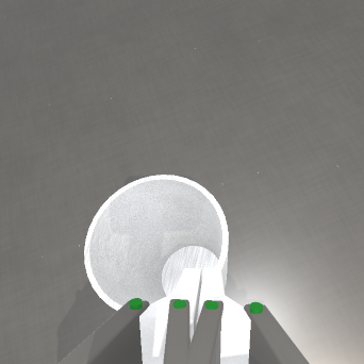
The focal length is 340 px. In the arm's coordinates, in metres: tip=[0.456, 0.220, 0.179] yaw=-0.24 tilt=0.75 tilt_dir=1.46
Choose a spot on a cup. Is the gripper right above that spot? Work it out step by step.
Cup: at (153, 238)
Spot straight below the gripper: (229, 316)
Error right in the picture ~ -0.052 m
Error up in the picture ~ 0.048 m
Picture right, in the arm's axes = (cos(yaw), sin(yaw)) = (cos(-0.24), sin(-0.24)) = (0.971, -0.238)
Picture up, in the arm's axes = (-sin(yaw), cos(yaw)) = (0.238, 0.971)
Move = error right * picture right + error up * picture up = -0.052 * (0.971, -0.238) + 0.048 * (0.238, 0.971) = (-0.039, 0.059) m
New position = tip + move = (0.456, 0.220) + (-0.039, 0.059) = (0.417, 0.279) m
Length of the move = sqrt((-0.039)**2 + 0.059**2) = 0.071 m
Lined up (within 0.02 m)? 0.071 >= 0.02, so no
